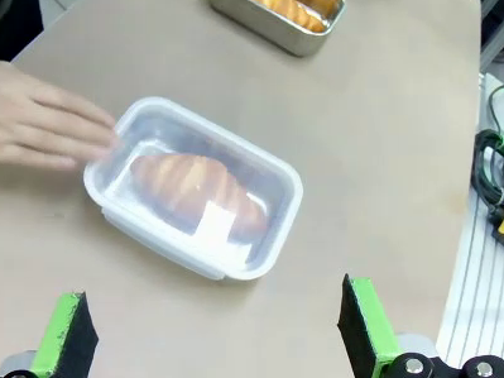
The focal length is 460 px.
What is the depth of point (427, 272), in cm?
49.6
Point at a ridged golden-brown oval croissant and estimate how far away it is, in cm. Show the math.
Location: (178, 183)
Edge pixels: (134, 177), (259, 207)
Size in the image = sqrt((259 - 134)^2 + (207 - 177)^2) = 129 px
Actual size ≈ 13.0 cm
Depth = focal length * actual size / size in the image = 460 * 13.0 / 129 = 46.4 cm
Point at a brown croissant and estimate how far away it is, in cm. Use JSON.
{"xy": [274, 0], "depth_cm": 61.4}
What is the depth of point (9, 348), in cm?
36.7
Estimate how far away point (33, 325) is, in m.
0.382
